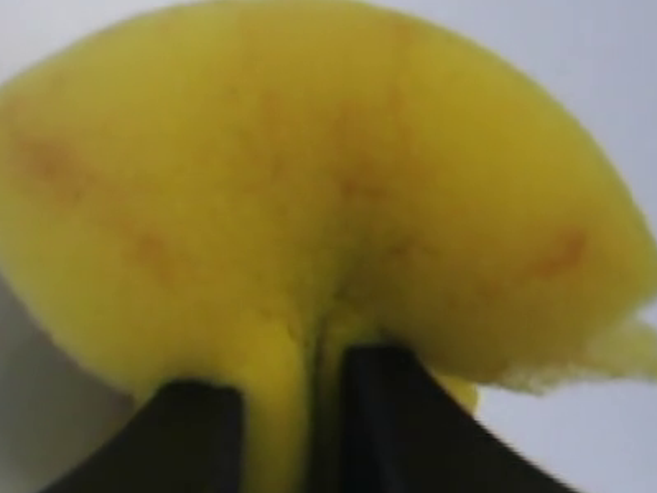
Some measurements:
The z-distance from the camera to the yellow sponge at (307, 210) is 103 mm.
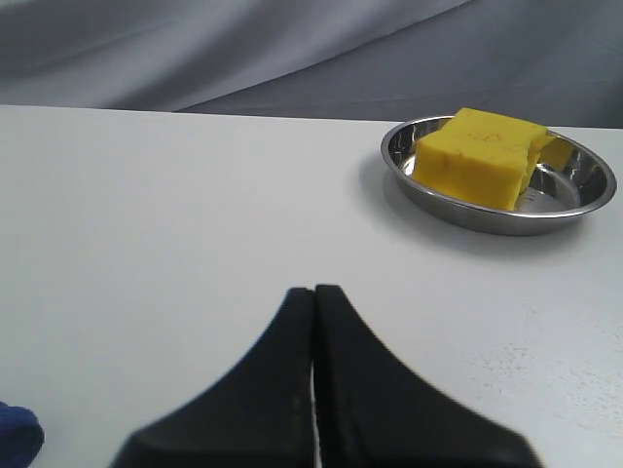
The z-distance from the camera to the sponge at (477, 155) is 462 mm.
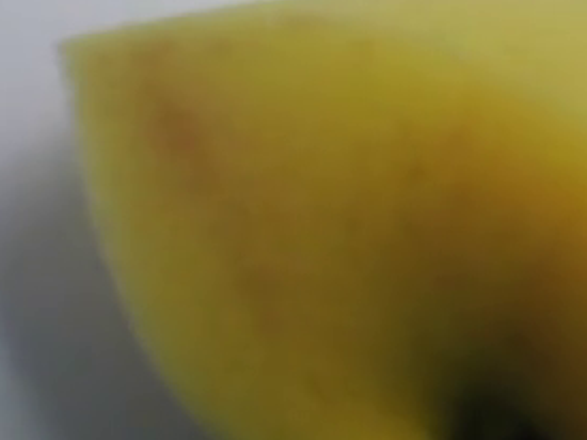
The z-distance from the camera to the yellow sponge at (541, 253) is 102 mm.
